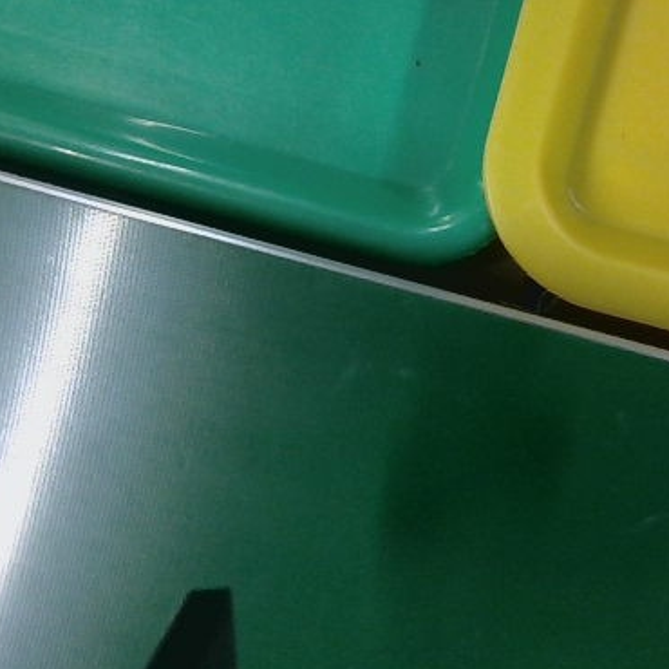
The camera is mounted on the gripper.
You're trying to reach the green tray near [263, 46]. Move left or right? Looks like left.
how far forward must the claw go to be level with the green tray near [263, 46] 9.5 centimeters from the fingertips.
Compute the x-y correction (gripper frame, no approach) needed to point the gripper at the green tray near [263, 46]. It's 5.8 centimeters to the left and 12.1 centimeters up.
